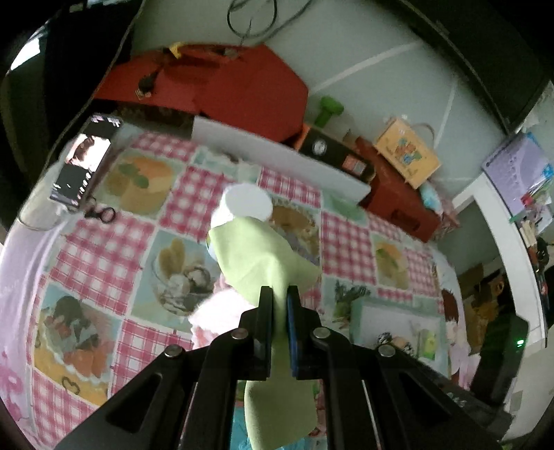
Q: Nearer to camera: the spot at (326,88), or the spot at (111,192)?
A: The spot at (111,192).
Q: Nearer to camera: the spot at (455,239), or the spot at (419,203)?
A: The spot at (419,203).
Q: Nearer to camera: the spot at (249,289), or the spot at (138,276)?
A: The spot at (249,289).
